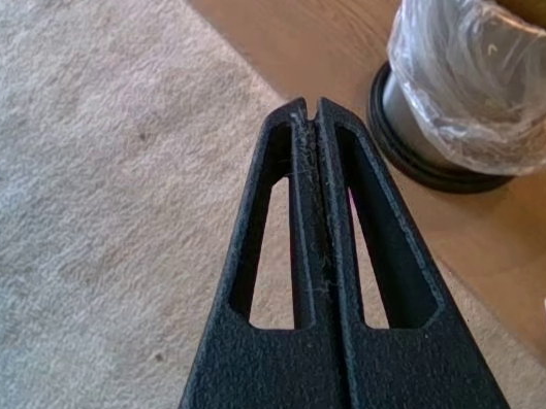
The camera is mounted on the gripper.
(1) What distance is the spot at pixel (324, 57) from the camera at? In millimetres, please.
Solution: Roughly 963 millimetres from the viewpoint.
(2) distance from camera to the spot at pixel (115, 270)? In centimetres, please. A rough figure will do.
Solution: Depth: 80 centimetres.
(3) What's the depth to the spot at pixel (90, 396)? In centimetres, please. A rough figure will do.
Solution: About 74 centimetres from the camera.
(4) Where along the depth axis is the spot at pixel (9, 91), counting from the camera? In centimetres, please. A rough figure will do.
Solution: Estimated at 89 centimetres.
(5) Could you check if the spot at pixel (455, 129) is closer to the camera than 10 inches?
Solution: no
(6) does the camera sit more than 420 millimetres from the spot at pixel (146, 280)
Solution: yes
